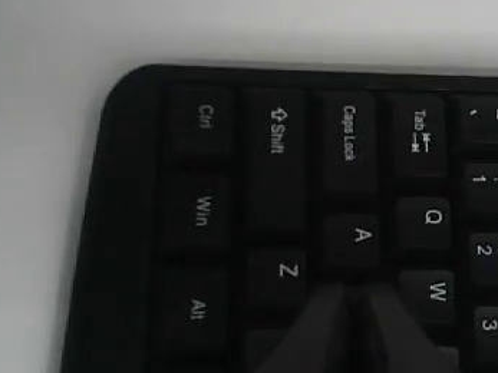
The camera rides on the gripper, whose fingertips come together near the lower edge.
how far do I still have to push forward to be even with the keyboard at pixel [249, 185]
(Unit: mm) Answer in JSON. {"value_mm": 65}
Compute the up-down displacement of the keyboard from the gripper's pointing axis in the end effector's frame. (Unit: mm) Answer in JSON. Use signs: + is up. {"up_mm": 8}
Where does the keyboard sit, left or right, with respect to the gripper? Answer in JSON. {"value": "left"}
